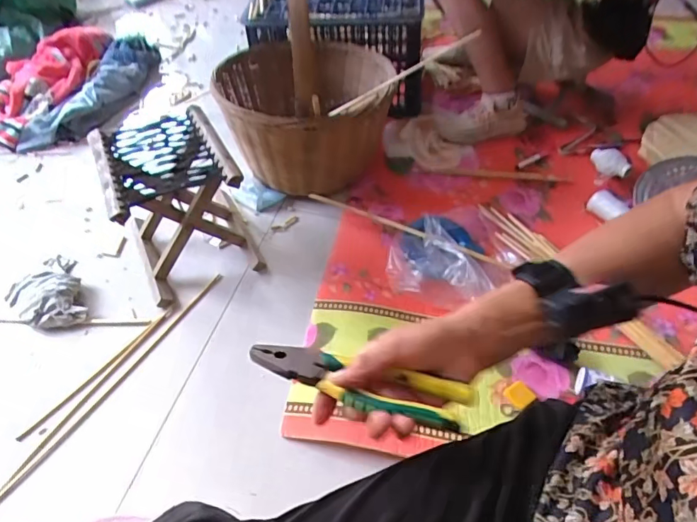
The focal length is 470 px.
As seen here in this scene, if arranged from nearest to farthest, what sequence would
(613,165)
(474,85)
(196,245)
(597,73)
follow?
(196,245), (613,165), (597,73), (474,85)

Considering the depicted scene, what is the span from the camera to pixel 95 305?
0.91 m

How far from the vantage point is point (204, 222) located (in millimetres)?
923

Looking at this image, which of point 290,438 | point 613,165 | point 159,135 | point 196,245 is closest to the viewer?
point 290,438

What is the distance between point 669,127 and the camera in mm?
1277

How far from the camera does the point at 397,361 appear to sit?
0.38 metres

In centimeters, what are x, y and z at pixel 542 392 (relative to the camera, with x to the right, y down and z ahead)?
(32.8, 22.2, 80.1)

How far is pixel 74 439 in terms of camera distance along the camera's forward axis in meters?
0.79

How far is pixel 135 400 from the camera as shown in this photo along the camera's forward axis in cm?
84.6

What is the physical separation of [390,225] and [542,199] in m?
0.42

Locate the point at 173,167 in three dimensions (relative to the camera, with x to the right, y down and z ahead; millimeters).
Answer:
(-313, -168, 849)

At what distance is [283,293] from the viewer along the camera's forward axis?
38.64 inches

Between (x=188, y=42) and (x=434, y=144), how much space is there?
93.6 centimetres

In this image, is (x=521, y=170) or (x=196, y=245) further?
(x=521, y=170)

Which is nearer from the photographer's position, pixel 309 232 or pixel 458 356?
pixel 458 356

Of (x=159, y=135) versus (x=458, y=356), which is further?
(x=159, y=135)

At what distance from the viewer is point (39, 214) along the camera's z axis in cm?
105.8

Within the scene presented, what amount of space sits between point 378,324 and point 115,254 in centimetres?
56.8

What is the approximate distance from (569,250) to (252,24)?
719mm

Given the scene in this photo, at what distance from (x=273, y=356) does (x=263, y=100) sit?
827 mm

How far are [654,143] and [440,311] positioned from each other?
0.80 metres

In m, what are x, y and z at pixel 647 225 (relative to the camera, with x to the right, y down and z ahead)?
(0.261, -0.031, 0.414)

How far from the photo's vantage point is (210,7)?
1.47 m
